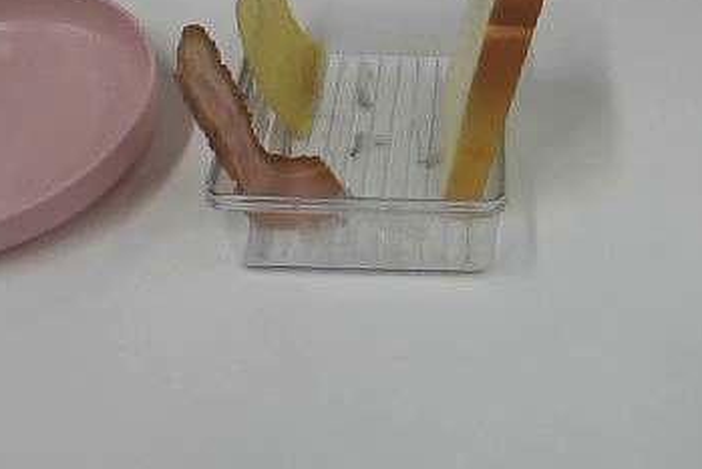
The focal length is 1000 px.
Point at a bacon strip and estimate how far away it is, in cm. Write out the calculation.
Position in the image: (264, 172)
Edges: (177, 59), (300, 197)
Apparent span = sqrt((300 - 177)**2 + (197 - 59)**2) = 185 px
Real span ~ 7.9 cm
Depth = focal length * real span / apparent span = 1000 * 7.9 / 185 = 42.7 cm
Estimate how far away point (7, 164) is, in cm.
51.4
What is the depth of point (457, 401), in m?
0.427
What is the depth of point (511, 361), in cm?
44.1
